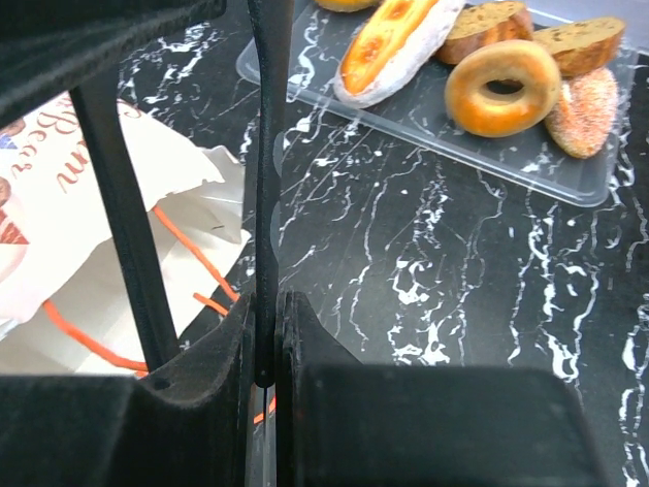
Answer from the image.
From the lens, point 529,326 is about 37.9 centimetres away.
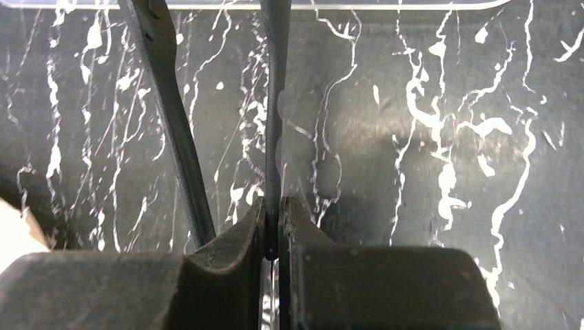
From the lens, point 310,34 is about 18.1 centimetres away.
